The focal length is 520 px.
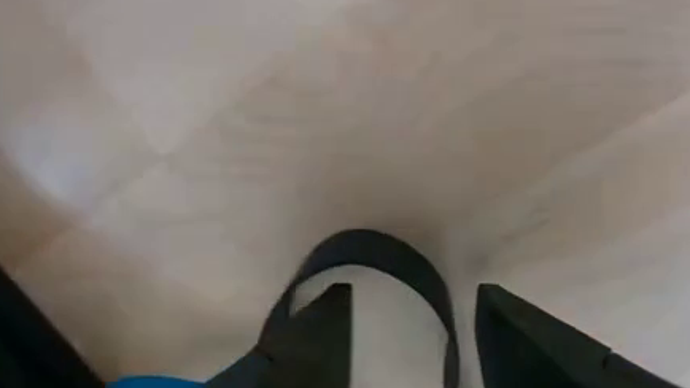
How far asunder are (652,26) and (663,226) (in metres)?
0.040

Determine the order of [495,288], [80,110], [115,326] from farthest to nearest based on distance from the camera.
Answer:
[115,326], [80,110], [495,288]

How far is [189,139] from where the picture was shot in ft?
0.391

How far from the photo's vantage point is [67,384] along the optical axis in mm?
137

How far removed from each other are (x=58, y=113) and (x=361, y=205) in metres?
0.076

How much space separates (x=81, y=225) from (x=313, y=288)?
0.064m

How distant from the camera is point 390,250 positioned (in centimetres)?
11.7

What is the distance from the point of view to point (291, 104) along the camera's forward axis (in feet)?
0.367

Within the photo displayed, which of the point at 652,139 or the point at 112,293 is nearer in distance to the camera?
the point at 652,139

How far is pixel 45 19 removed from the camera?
11.6 centimetres

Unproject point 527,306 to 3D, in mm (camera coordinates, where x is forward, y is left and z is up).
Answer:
(90, -32, -20)

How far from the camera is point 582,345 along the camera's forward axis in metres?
0.073

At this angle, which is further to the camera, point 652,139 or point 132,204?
point 132,204

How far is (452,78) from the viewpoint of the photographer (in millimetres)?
104

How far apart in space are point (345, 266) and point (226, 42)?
0.056m

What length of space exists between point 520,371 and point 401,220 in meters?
0.053

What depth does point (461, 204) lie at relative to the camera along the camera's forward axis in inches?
4.42

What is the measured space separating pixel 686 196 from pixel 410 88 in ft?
0.196

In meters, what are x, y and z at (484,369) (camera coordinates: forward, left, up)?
(0.076, -0.021, -0.026)

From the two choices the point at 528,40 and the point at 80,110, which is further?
the point at 80,110

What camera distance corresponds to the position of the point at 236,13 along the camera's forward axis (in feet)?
0.353

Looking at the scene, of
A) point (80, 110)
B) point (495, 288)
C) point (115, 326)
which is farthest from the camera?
point (115, 326)

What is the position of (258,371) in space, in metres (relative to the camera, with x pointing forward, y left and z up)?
(0.066, 0.011, -0.023)
